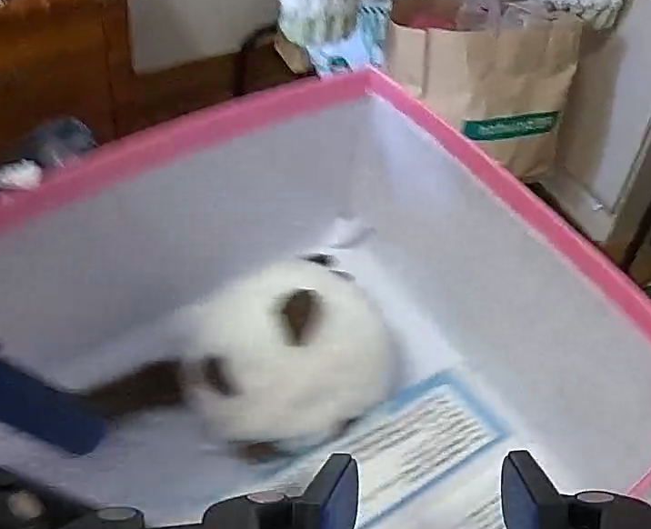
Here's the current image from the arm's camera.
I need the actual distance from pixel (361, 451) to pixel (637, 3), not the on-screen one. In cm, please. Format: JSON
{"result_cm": 106.0}
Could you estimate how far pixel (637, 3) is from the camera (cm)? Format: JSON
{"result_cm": 102.5}
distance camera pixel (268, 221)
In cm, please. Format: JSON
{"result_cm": 32.4}
